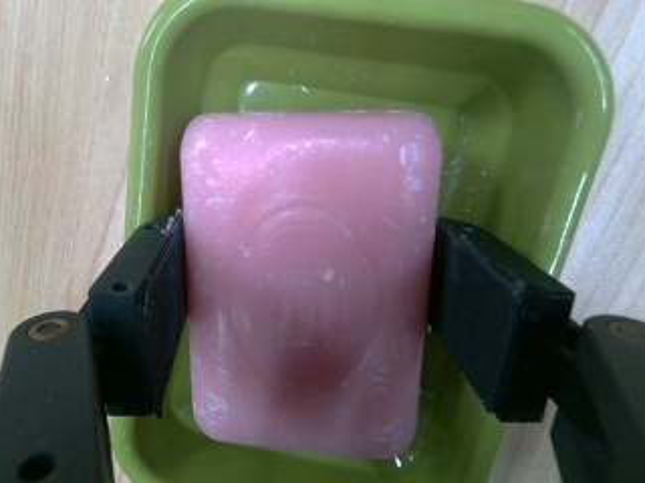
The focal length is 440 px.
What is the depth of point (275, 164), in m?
0.075
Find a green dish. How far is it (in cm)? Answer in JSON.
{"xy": [492, 65], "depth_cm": 9.0}
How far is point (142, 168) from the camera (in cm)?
9.7
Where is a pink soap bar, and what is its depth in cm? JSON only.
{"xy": [311, 186], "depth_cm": 7.4}
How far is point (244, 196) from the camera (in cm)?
7.7
